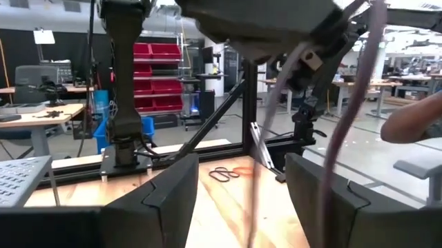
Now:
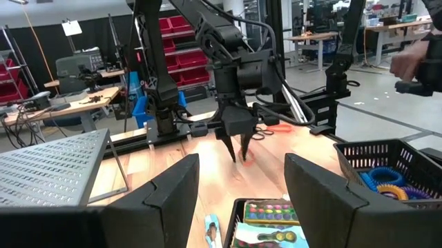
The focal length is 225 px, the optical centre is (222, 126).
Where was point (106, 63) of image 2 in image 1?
[75, 78]
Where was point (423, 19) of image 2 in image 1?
[374, 82]
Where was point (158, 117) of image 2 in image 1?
[118, 145]
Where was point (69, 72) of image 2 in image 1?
[30, 81]
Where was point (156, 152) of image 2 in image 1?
[108, 185]
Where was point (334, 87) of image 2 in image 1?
[301, 134]
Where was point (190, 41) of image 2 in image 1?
[168, 69]
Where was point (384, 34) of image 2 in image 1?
[344, 89]
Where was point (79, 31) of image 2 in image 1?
[52, 41]
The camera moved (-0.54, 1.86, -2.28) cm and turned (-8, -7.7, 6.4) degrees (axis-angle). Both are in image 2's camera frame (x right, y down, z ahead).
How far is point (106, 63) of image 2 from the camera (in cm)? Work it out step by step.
Same point in image 1: (75, 78)
Lens distortion: small
Corrected for the turn = (75, 78) rotated by (8, 7.7, -6.4) degrees = (105, 64)
Disparity in x = 105 − 106 = -1 px, too small to triangulate
Estimated depth ≈ 365.1 cm
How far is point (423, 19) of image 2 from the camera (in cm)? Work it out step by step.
Same point in image 1: (374, 82)
Lens distortion: small
Corrected for the turn = (374, 82) rotated by (8, 7.7, -6.4) degrees = (423, 20)
Disparity in y = 20 − 19 = 1 px, too small to triangulate
Estimated depth ≈ 406.8 cm
